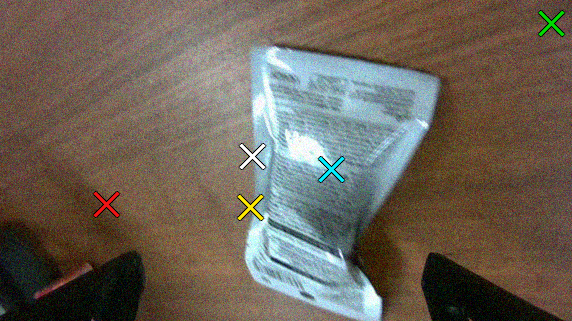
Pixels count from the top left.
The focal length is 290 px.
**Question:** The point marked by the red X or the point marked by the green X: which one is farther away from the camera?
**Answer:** the point marked by the red X

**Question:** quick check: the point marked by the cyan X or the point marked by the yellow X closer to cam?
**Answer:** the point marked by the cyan X

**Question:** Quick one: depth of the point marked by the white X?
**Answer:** about 16.2 centimeters

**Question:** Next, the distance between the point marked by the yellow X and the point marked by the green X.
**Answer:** about 15.4 centimeters

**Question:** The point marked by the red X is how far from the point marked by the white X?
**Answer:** about 14.7 centimeters

